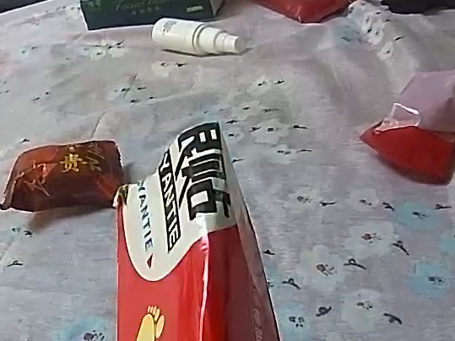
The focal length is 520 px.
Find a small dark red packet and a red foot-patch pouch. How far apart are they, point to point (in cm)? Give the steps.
Small dark red packet: at (62, 176), depth ≈ 27.7 cm
Red foot-patch pouch: at (202, 311), depth ≈ 9.0 cm
Offset across the image ≈ 8.7 cm
Depth offset = 27.7 - 9.0 = 18.7 cm
Total distance = √(offset across the image² + depth offset²) = √(8.7² + 18.7²) = 20.6 cm
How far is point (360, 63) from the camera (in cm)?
35.7
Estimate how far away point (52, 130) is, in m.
0.38
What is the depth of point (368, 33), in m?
0.40
